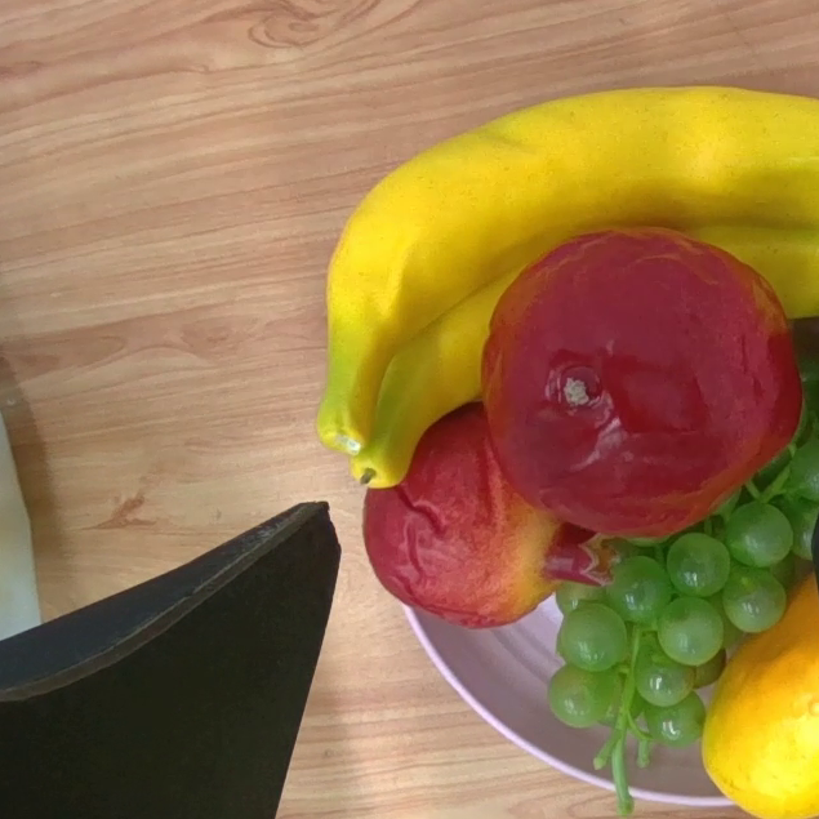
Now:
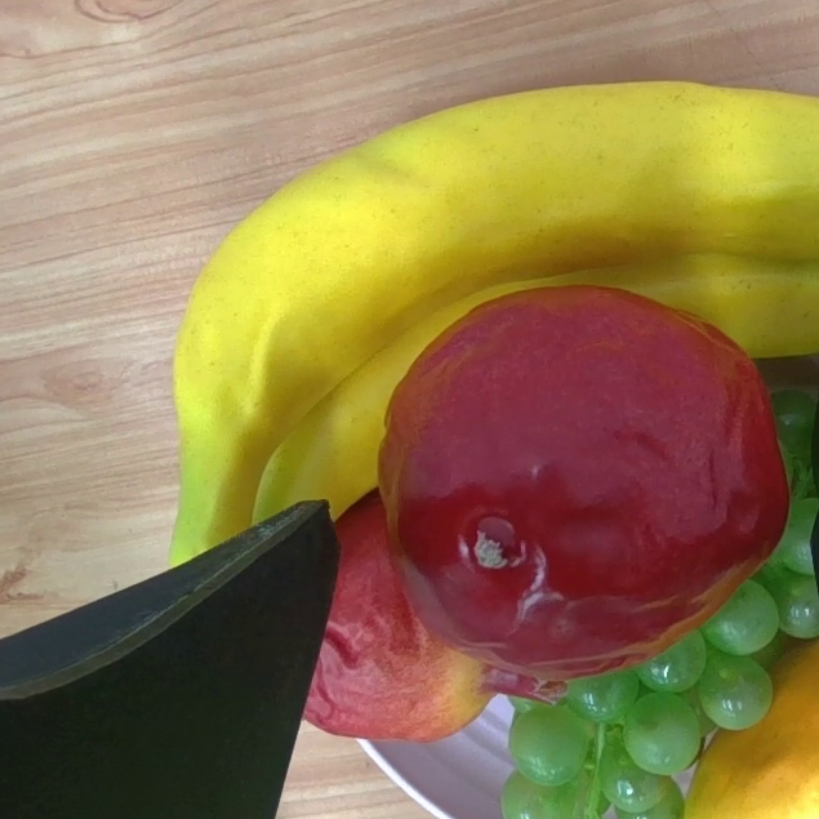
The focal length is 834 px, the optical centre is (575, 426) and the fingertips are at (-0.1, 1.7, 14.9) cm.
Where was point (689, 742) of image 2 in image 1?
[714, 635]
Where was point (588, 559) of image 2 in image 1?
[648, 403]
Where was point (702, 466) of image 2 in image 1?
[736, 341]
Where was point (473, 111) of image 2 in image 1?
[570, 102]
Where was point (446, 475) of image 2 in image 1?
[542, 345]
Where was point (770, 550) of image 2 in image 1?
[786, 439]
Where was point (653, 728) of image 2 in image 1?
[684, 619]
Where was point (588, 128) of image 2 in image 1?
[657, 114]
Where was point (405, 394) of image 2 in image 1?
[510, 294]
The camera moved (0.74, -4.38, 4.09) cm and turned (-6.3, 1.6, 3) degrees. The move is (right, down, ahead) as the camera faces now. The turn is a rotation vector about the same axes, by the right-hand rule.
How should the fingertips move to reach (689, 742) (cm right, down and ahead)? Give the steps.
Same point in image 1: (714, 635)
Lens distortion: small
Without the rotation = (714, 635) rotated by (6.3, -1.6, -3) degrees = (696, 532)
Disparity in y = 532 - 742 = -210 px
Pixels from centre = 532 - 426 = 106 px
Depth = (focal length · move down - pixels from centre · move ahead) / disparity = (834 · (-4.38) - 106 · 4.09) / (-210) = (-3652.92 - 433.54) / (-210) = -4086.46 / (-210) = 19.5 cm
Right of the camera = (x - centre x) · depth / focal length = (689 - 575) · 19.5 / 834 = 2.7 cm
Down from the camera = (y - centre y) · depth / focal length = (742 - 426) · 19.5 / 834 = 7.4 cm
Offset = (right, down, depth) - fingertips = (2.7, 7.4, 19.5) - (-0.1, 1.7, 14.9) = (2.8, 5.7, 4.6) cm
Between the fingers? no
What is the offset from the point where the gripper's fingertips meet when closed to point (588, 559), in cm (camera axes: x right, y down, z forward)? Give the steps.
Same point in image 1: (648, 403)
Lens distortion: small
Without the rotation = (648, 403) rotated by (6.3, -1.6, -3) degrees = (621, 308)
Disparity in y = 308 - 559 = -251 px
Pixels from centre = 308 - 426 = -118 px
Depth = (focal length · move down - pixels from centre · move ahead) / disparity = (834 · (-4.38) - (-118) · 4.09) / (-251) = (-3652.92 - (-482.62)) / (-251) = -3170.3 / (-251) = 12.6 cm
Right of the camera = (x - centre x) · depth / focal length = (588 - 575) · 12.6 / 834 = 0.2 cm
Down from the camera = (y - centre y) · depth / focal length = (559 - 426) · 12.6 / 834 = 2.0 cm
Offset = (right, down, depth) - fingertips = (0.2, 2.0, 12.6) - (-0.1, 1.7, 14.9) = (0.3, 0.3, -2.3) cm
Between the fingers? maybe
